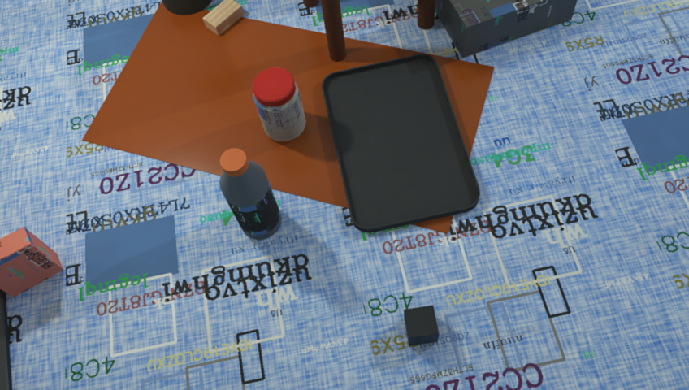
Tell me if pixel column 275, row 224 is farther away than the block at column 223, row 16. No
Camera distance of the tray at column 398, row 144? (in cm) 91.9
Given 36 cm, is the jar at column 279, row 104 nearer the camera than that? No
Estimate the camera's range to pixel column 130, row 357. (in cm) 81.5
I want the one farther from the camera, pixel column 36, row 376 or pixel column 460, row 33. pixel column 460, row 33
How long would a straight line from pixel column 275, row 224 to the tray at column 398, row 144 be? (in cm) 20.5
